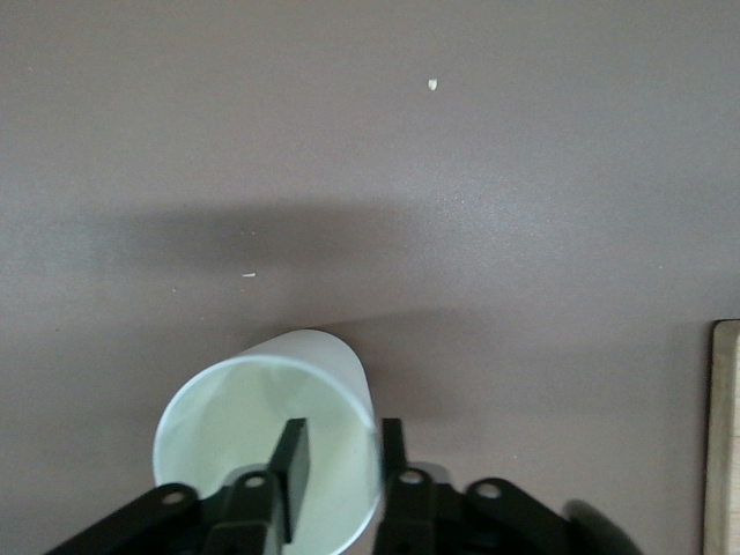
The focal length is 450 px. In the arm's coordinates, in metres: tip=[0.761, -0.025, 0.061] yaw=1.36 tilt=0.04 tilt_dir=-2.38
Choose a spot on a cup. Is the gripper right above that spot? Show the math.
Cup: at (222, 424)
Going straight down, the gripper lands at: (354, 387)
Offset right in the image ~ -0.048 m
Offset up in the image ~ 0.002 m
Image right, in the arm's axes = (cos(yaw), sin(yaw)) = (cos(1.36), sin(1.36)) = (0.209, 0.978)
Image up, in the arm's axes = (-sin(yaw), cos(yaw)) = (-0.978, 0.209)
Move = offset right * image right + offset up * image up = -0.048 * (0.209, 0.978) + 0.002 * (-0.978, 0.209) = (-0.012, -0.047) m
Target = tip + move = (0.761, -0.025) + (-0.012, -0.047) = (0.749, -0.072) m
Distance to move = sqrt((-0.012)**2 + (-0.047)**2) = 0.049 m
Lined up (within 0.02 m)? 0.049 >= 0.02, so no
